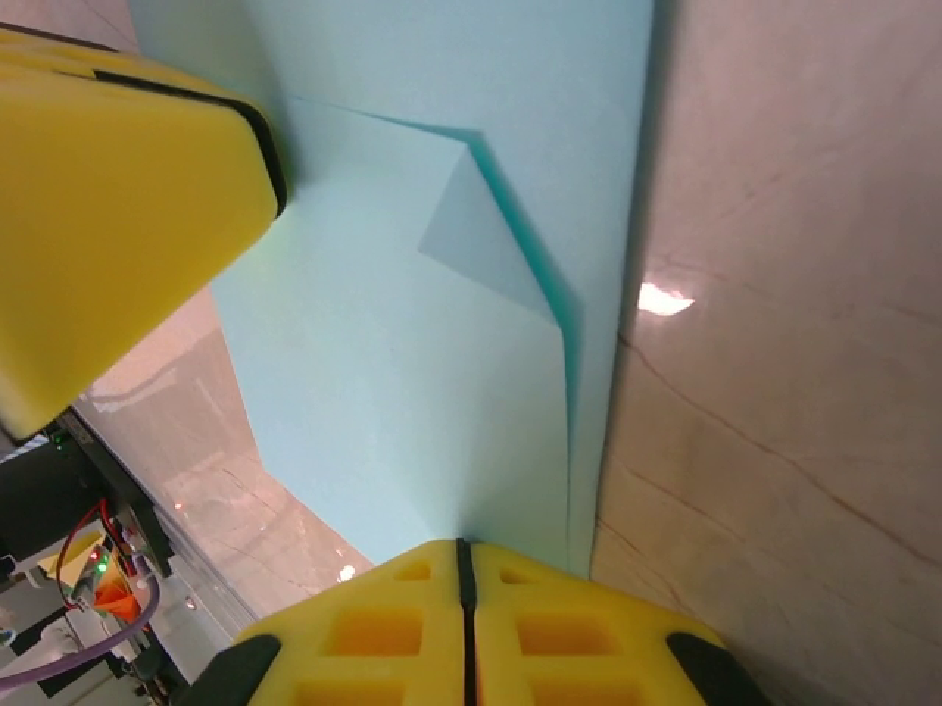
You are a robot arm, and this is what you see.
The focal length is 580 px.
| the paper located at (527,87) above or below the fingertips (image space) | above |
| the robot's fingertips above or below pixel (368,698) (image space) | above |
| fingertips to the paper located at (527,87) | 72 mm |
